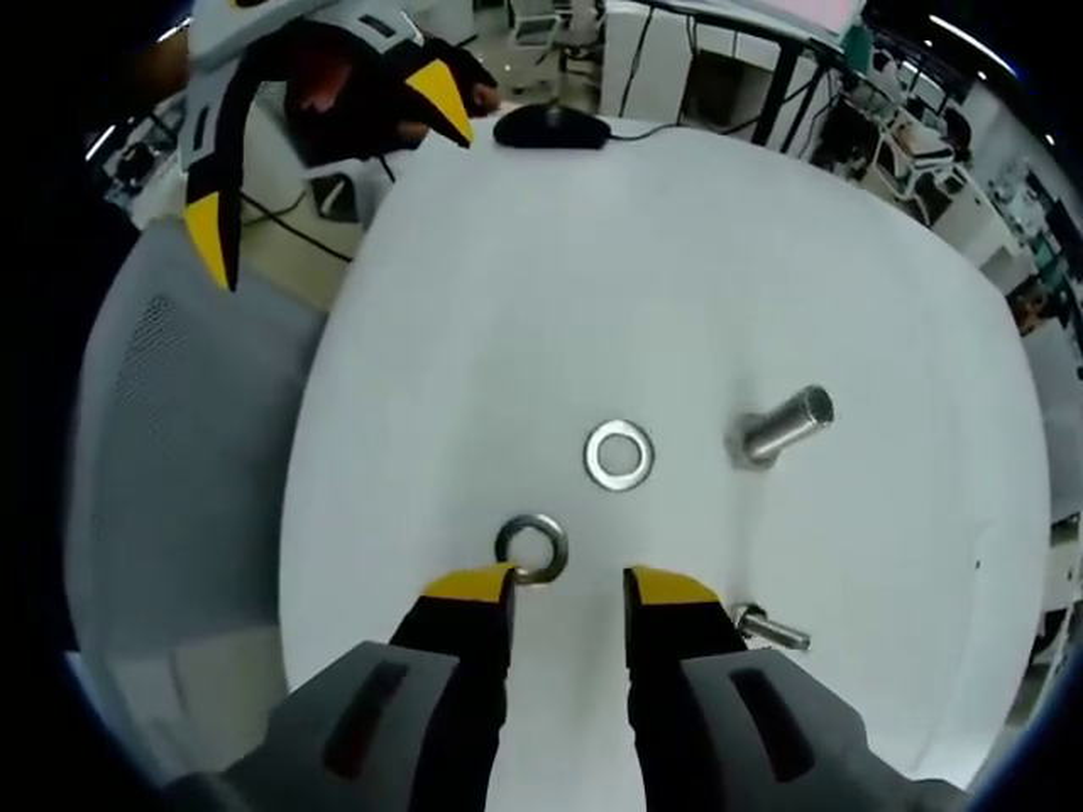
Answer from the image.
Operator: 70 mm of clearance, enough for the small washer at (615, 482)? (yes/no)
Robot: Yes.
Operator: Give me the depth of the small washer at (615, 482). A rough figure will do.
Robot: 169 mm.
